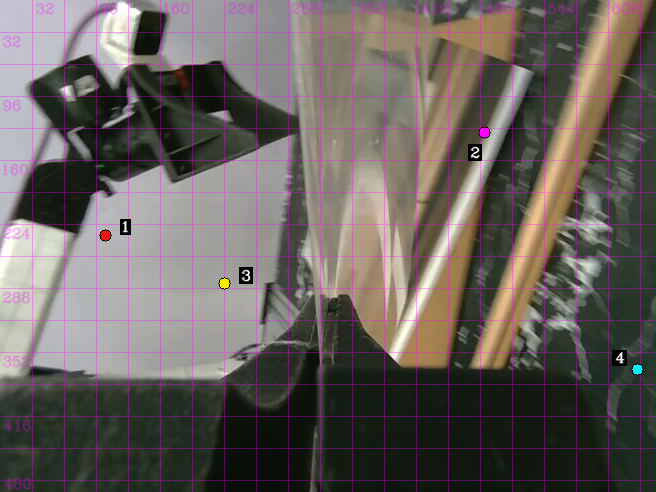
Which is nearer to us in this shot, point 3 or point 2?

point 2

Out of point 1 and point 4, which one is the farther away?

point 1

